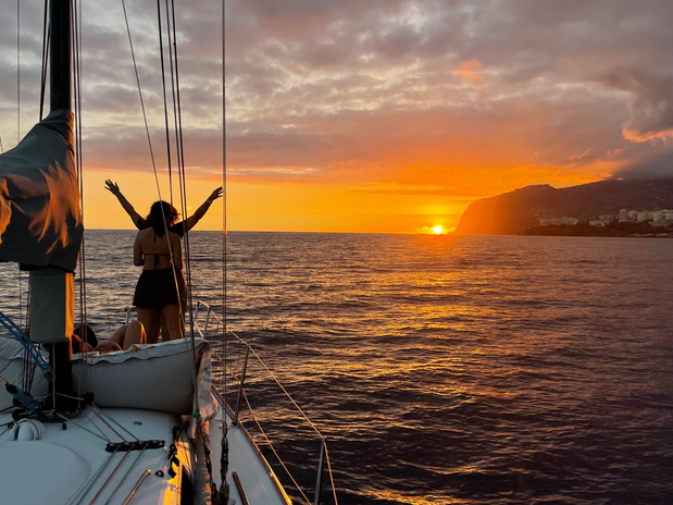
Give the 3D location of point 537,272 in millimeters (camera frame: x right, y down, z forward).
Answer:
(20160, 2019, 52832)

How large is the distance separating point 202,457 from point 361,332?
14.7 m

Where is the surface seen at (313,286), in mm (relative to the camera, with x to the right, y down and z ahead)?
(-1543, 2301, 34671)

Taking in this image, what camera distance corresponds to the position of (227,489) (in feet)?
12.5

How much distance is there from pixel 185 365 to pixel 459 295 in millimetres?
29805

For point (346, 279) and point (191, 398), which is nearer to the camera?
point (191, 398)

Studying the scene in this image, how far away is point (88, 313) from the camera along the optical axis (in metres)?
20.4

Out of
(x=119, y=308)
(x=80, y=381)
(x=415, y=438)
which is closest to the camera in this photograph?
(x=80, y=381)

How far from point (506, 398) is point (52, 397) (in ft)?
32.0

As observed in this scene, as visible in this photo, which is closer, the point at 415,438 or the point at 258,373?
the point at 415,438

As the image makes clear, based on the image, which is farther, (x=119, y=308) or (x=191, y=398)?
(x=119, y=308)

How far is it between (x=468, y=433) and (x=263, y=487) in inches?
245

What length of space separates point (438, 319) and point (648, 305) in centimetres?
1305

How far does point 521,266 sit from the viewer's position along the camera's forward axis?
62947 mm

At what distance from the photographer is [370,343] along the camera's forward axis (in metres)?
17.1

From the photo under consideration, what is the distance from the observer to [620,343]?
18.1m

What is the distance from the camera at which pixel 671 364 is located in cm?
1532

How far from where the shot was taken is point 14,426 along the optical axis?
3.56m

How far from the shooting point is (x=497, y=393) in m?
12.0

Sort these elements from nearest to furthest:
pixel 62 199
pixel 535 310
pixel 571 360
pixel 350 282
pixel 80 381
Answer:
pixel 62 199 → pixel 80 381 → pixel 571 360 → pixel 535 310 → pixel 350 282

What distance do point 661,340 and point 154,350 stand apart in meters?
19.4

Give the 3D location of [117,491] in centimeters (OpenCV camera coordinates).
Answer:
(-135, 147, 317)

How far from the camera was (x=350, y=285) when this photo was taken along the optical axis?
36716mm
